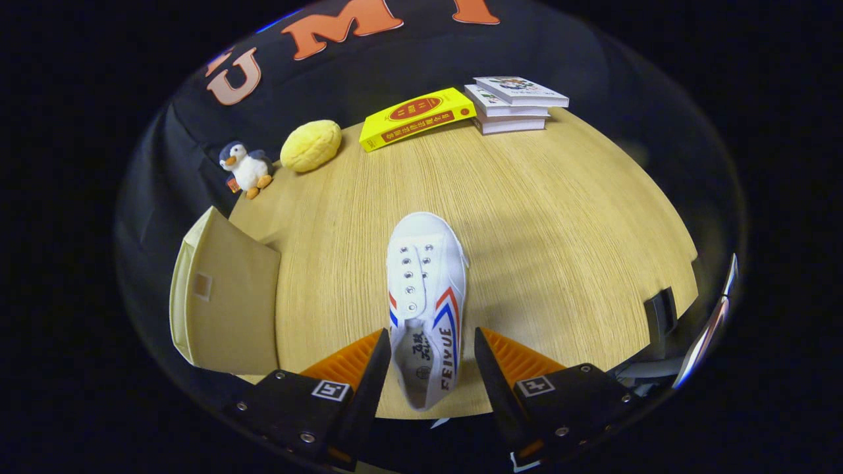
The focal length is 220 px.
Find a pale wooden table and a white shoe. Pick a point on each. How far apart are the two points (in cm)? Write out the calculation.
Pale wooden table: at (560, 217), depth ≈ 26.2 cm
White shoe: at (427, 296), depth ≈ 19.0 cm
Difference in the image plane ≈ 21.0 cm
Depth difference = 26.2 - 19.0 = 7.2 cm
Distance = √(difference in the image plane² + depth difference²) = √(21.0² + 7.2²) = 22.2 cm
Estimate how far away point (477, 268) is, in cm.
25.4
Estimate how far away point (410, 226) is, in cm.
24.4
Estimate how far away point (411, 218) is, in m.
0.250
